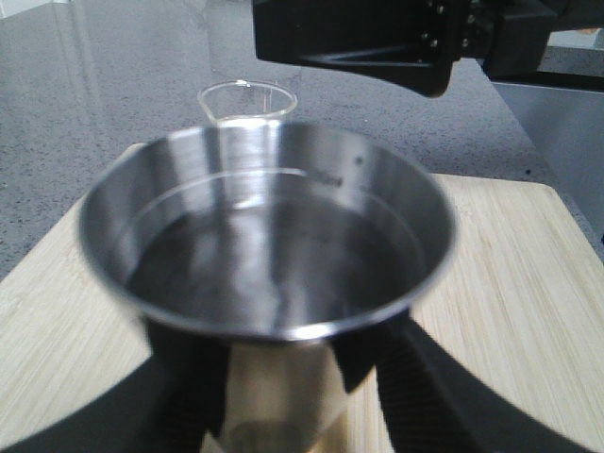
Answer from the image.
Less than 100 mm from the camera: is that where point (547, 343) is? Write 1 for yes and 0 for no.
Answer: 0
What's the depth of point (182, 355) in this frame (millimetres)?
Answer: Its depth is about 81 mm.
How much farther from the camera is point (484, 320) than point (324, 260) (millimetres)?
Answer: by 64 mm
